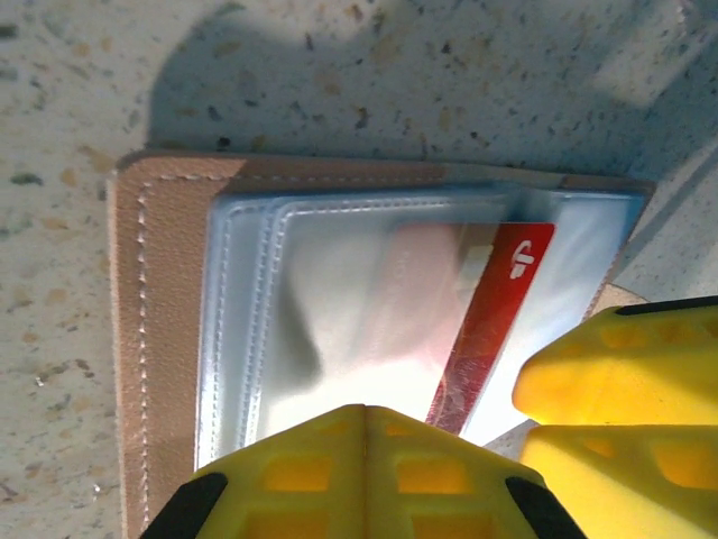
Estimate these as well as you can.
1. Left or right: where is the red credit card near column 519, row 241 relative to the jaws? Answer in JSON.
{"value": "right"}
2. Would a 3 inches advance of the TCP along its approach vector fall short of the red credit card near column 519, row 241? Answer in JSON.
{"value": false}
